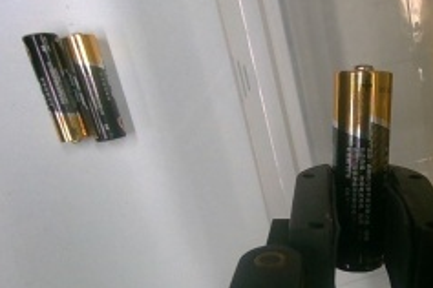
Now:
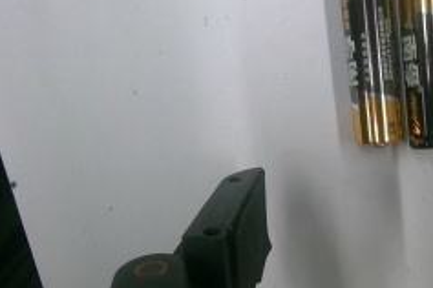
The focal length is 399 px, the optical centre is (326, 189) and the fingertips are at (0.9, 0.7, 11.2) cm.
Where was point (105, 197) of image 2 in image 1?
out of view
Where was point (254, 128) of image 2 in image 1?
out of view
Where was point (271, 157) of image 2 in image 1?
[12, 154]
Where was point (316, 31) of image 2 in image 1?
[26, 73]
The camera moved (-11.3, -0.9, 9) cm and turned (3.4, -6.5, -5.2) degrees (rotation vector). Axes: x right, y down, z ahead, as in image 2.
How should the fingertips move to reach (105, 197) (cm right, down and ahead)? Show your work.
Same point in image 1: out of view, so can't triangulate
Estimated depth ≈ 12.6 cm
Right of the camera = (x − centre x) × depth / focal length = (105 − 326) × 12.6 / 399 = -7.0 cm
Down from the camera = (y − centre y) × depth / focal length = (197 − 189) × 12.6 / 399 = 0.3 cm
Offset = (right, down, depth) − fingertips = (-7.0, 0.3, 12.6) − (0.9, 0.7, 11.2) = (-7.9, -0.4, 1.4) cm
Between the fingers? no
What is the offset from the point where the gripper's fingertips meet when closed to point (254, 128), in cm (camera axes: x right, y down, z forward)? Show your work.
Same point in image 1: out of view, so can't triangulate
Estimated depth ≈ 12.2 cm
Right of the camera = (x − centre x) × depth / focal length = (254 − 326) × 12.2 / 399 = -2.2 cm
Down from the camera = (y − centre y) × depth / focal length = (128 − 189) × 12.2 / 399 = -1.9 cm
Offset = (right, down, depth) − fingertips = (-2.2, -1.9, 12.2) − (0.9, 0.7, 11.2) = (-3.1, -2.6, 1.0) cm
Between the fingers? no
